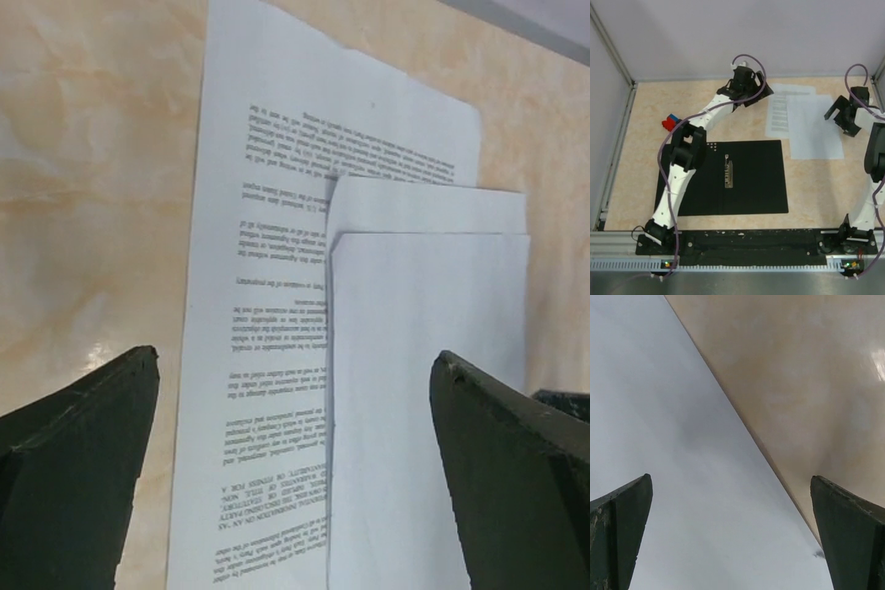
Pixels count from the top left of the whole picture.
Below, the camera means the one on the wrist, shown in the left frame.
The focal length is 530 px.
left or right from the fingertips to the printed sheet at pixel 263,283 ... Left
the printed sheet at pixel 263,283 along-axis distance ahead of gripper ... 8.2 centimetres
